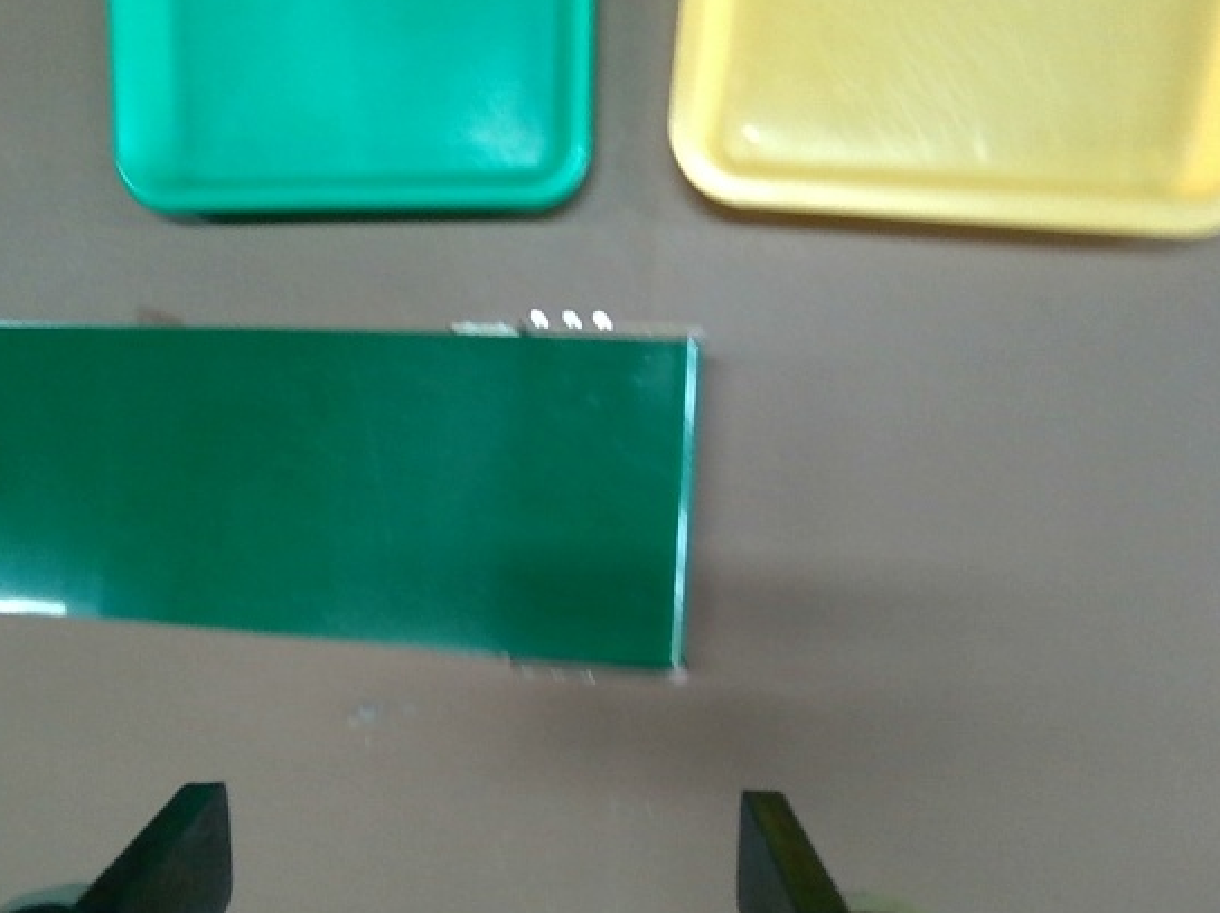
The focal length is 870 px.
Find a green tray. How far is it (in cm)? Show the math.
Pixel: (354, 189)
Edge pixels: (110, 85), (592, 85)
Span in pixels = 592 - 110 = 482 px
Physical span: about 25.5 cm
Distance from the camera = focal length * physical span / span in pixels = 870 * 25.5 / 482 = 46.0 cm
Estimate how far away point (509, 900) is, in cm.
50.5
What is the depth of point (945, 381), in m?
0.427
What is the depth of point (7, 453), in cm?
44.0
